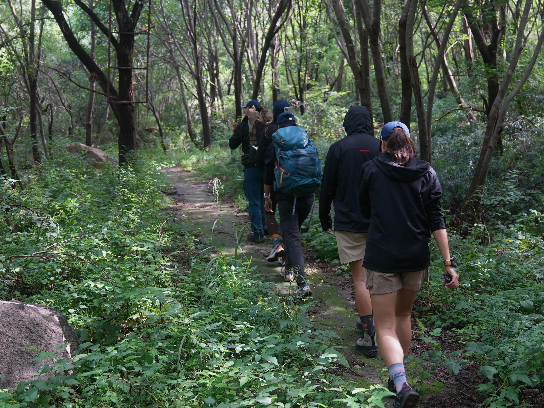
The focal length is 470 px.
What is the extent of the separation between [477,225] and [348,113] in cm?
338

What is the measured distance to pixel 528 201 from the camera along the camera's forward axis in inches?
330

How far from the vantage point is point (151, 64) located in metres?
27.1

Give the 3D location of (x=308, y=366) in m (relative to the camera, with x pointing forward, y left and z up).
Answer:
(3.49, -0.27, -1.22)

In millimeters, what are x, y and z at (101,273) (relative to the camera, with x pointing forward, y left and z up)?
(4351, 1555, -636)

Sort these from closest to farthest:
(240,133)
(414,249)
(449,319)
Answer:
1. (414,249)
2. (449,319)
3. (240,133)

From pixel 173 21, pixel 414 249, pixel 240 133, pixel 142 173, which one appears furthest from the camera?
pixel 173 21

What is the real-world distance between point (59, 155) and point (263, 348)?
1224cm

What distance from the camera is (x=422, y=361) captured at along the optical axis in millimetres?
3778

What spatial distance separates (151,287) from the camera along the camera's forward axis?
368cm

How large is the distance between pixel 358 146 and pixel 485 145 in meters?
4.21

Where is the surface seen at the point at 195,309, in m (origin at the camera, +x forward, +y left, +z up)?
(4.13, 0.67, -0.93)

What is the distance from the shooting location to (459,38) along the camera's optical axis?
1088 centimetres

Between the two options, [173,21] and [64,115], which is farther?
[64,115]

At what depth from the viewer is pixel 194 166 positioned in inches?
699

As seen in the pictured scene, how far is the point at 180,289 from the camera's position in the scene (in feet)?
14.7

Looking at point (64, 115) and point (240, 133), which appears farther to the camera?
point (64, 115)

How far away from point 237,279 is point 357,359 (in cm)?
141

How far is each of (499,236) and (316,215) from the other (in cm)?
317

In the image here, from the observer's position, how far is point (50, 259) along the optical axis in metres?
4.37

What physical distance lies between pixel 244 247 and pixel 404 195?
4109 mm

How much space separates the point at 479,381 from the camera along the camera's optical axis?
350 centimetres

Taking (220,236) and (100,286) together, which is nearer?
(100,286)
